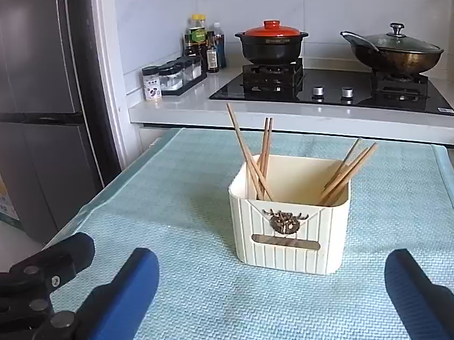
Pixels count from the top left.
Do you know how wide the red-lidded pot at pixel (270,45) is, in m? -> 0.204 m.
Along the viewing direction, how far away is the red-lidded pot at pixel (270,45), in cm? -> 103.8 cm.
